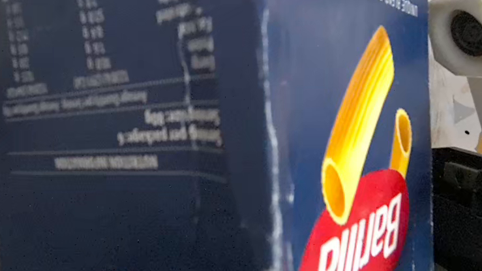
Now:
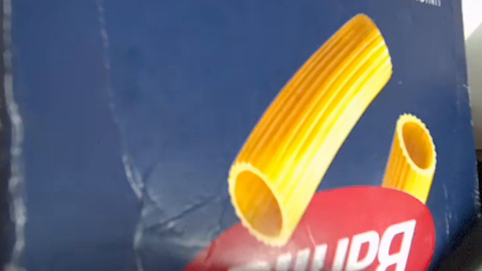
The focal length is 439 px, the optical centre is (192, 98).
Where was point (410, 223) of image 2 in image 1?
moved
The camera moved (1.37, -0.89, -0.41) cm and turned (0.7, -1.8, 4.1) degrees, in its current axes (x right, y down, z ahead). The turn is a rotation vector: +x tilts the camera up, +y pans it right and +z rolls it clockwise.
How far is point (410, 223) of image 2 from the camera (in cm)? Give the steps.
Match in image 1: it moved, so can't triangulate
Estimated depth ≈ 11.7 cm
